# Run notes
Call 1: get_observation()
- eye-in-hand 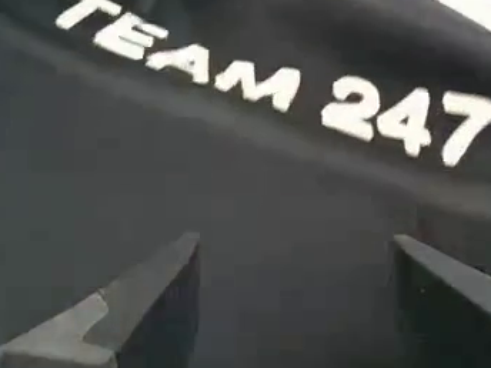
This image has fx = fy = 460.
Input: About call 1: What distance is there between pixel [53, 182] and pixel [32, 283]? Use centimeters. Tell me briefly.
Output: Around 4.2 cm.
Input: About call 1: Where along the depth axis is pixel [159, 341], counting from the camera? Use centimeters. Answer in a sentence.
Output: It's 7.3 cm away.
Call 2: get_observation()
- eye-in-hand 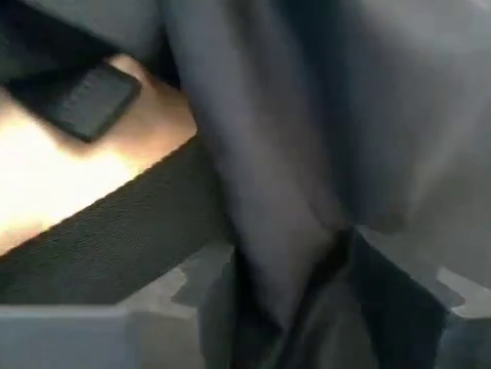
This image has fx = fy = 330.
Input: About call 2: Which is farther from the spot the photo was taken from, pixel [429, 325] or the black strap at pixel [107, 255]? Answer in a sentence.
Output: The black strap at pixel [107, 255], it's more distant.
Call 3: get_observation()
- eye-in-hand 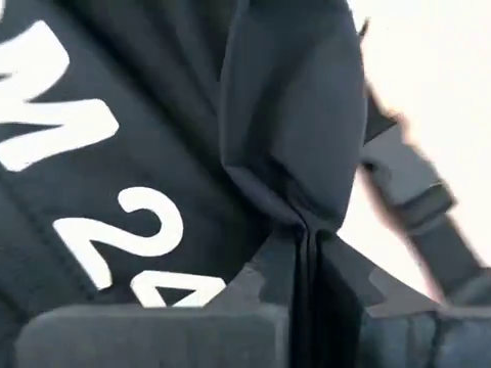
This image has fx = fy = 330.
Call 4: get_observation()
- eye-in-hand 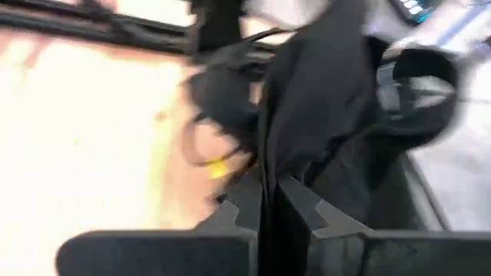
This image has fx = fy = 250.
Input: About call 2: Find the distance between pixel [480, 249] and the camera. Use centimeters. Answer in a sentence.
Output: I'd say 11.9 cm.
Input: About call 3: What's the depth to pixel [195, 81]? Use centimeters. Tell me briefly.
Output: About 15.4 cm.
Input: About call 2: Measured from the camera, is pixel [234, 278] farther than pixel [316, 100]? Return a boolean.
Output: False
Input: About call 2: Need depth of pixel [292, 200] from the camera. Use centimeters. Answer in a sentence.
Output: Its depth is about 10.1 cm.
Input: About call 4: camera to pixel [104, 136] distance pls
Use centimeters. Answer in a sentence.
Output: It's 36.0 cm away.
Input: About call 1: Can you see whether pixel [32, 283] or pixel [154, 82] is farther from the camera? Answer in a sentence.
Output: I'd go with pixel [154, 82].
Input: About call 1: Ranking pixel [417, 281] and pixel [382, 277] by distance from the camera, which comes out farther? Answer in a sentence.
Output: I think pixel [382, 277].
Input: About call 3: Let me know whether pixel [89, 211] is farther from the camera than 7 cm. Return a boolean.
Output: True
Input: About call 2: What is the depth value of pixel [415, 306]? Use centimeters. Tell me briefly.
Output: Roughly 6.5 cm.
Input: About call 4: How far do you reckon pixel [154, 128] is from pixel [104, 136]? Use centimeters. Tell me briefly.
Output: Somewhere around 7.0 cm.
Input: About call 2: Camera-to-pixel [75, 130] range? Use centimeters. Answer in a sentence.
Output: I'd say 9.2 cm.
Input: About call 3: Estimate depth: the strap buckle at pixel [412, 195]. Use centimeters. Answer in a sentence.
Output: I'd say 15.7 cm.
